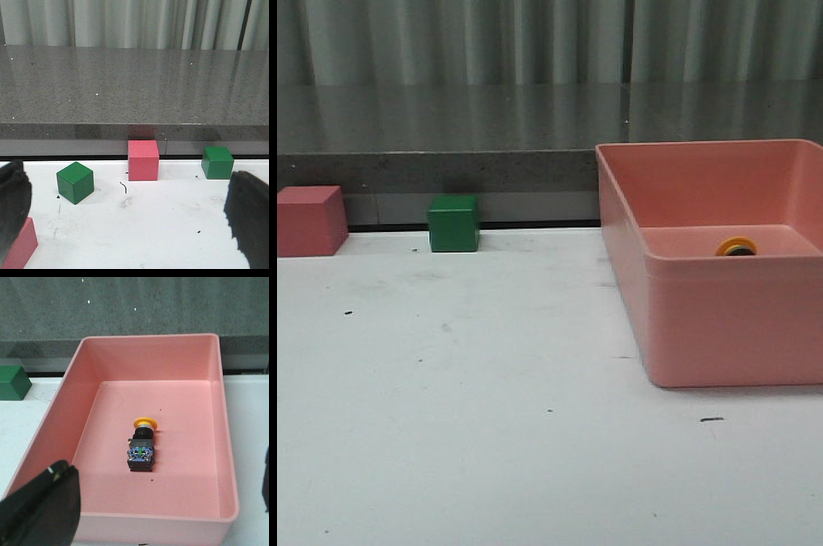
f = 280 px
measured fingertip distance to the button at (142, 445) = 297 millimeters.
the pink bin at (224, 441) sideways correction = Right by 68 millimeters.
